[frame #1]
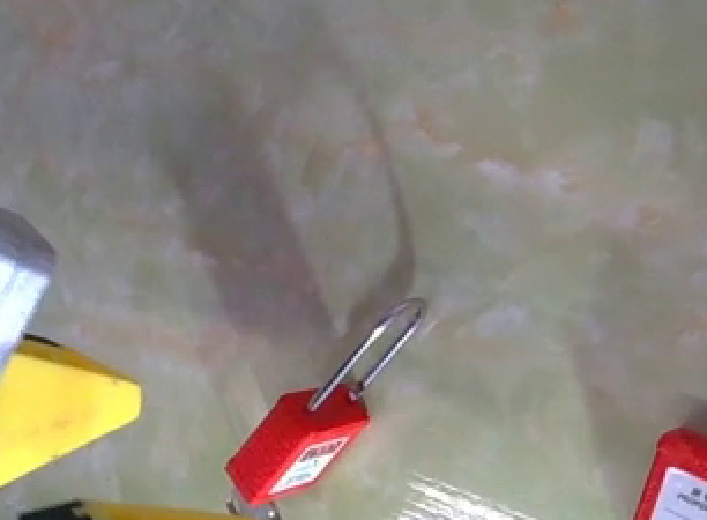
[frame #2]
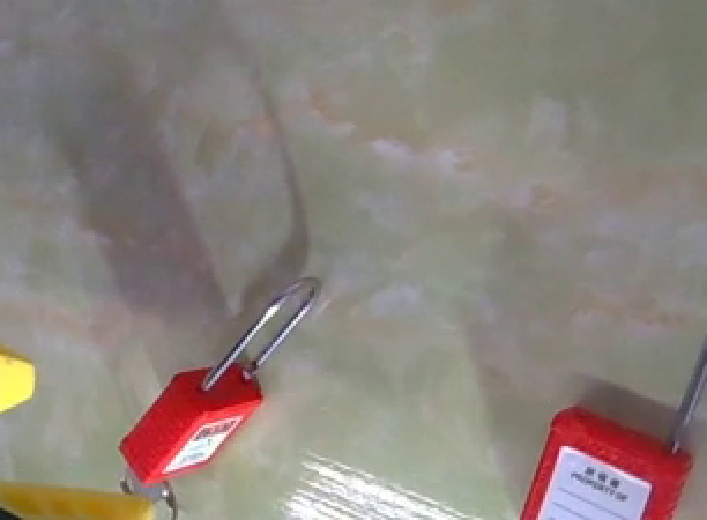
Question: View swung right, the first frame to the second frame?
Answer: Yes.

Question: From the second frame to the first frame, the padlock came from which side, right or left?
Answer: Left.

